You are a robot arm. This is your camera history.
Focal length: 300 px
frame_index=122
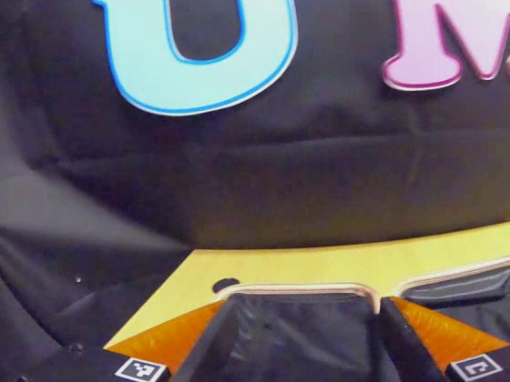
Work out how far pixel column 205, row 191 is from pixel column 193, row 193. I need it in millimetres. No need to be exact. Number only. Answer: 28
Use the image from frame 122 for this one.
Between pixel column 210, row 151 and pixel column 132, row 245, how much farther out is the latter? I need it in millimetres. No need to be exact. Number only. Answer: 161
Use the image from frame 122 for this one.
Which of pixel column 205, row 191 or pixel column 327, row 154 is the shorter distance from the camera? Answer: pixel column 327, row 154
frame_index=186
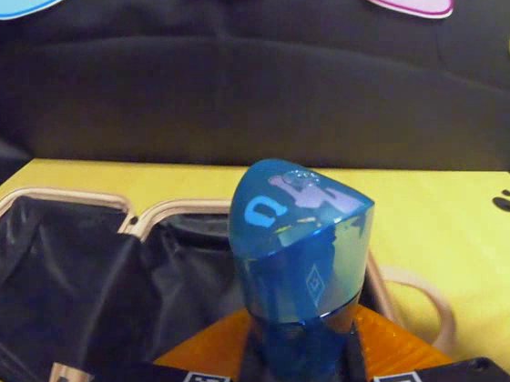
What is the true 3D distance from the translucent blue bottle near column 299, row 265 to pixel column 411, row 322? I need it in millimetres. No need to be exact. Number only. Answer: 278
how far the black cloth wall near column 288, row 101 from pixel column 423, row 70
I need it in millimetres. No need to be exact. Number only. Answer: 215
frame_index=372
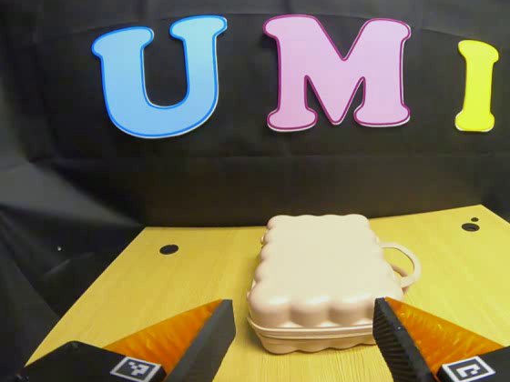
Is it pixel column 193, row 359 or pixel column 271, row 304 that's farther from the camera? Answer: pixel column 271, row 304
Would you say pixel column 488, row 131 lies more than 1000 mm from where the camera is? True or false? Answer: False.
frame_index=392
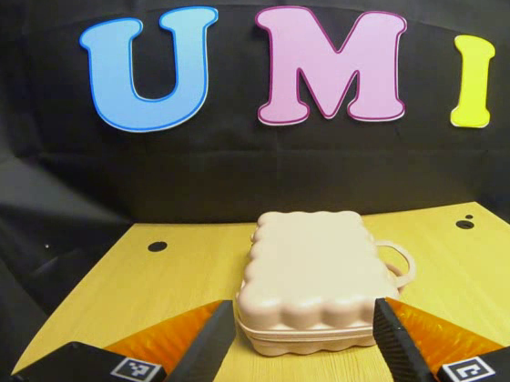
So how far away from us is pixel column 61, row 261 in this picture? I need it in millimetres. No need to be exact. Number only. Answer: 787
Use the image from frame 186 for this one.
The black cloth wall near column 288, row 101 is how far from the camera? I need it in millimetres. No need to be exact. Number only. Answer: 390
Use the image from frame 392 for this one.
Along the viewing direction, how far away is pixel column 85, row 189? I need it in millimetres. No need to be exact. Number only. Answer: 779
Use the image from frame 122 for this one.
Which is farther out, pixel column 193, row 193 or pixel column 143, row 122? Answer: pixel column 193, row 193
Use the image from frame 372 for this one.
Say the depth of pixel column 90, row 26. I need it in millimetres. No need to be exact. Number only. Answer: 555
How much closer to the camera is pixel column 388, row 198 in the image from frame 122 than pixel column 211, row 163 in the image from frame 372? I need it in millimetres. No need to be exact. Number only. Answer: 306
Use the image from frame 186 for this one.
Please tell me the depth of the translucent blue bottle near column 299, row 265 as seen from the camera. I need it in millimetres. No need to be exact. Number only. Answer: 69
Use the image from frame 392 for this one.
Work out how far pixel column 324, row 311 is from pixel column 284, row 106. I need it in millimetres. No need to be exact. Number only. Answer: 482
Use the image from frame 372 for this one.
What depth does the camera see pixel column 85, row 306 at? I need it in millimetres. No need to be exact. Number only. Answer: 560
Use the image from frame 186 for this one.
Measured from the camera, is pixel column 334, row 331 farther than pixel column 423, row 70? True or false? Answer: False.
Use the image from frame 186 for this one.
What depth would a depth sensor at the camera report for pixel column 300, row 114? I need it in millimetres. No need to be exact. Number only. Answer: 405
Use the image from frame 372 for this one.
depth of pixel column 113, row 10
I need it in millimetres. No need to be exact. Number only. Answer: 538
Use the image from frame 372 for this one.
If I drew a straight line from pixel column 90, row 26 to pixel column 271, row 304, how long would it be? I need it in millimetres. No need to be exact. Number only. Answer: 824
